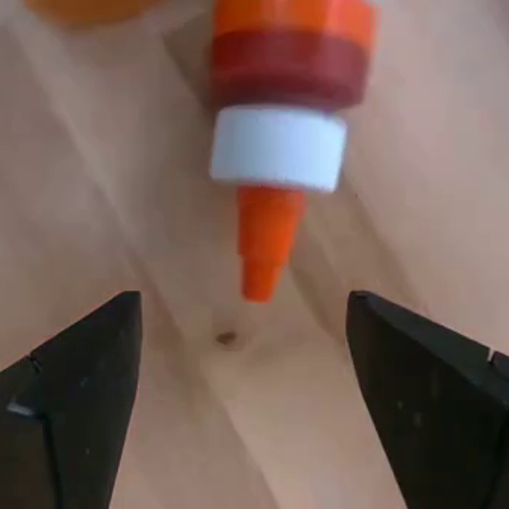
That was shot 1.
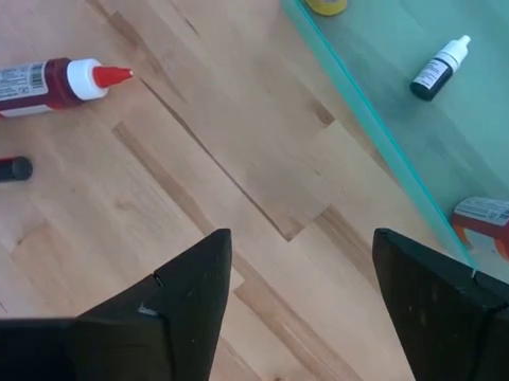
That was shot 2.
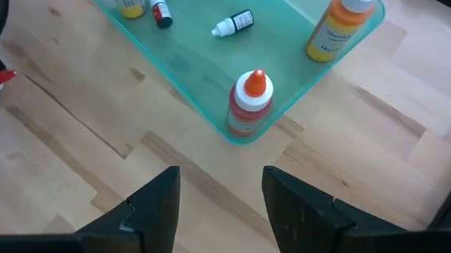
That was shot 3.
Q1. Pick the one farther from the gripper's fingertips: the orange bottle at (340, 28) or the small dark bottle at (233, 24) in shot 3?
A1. the small dark bottle

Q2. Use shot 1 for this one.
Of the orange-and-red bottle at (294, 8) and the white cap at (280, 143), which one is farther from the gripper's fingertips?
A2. the orange-and-red bottle

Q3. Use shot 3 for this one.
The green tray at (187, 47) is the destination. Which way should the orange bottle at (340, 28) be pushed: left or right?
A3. left

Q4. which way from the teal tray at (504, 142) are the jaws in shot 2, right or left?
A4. left

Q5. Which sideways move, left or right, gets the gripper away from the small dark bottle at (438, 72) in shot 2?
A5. left

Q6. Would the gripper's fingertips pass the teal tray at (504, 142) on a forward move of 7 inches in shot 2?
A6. yes

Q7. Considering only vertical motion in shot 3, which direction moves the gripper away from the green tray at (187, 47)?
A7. down

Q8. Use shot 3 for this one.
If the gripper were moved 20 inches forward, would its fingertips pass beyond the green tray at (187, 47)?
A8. yes

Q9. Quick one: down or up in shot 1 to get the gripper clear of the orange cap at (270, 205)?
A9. down

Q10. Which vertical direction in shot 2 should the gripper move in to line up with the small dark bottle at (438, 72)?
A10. up

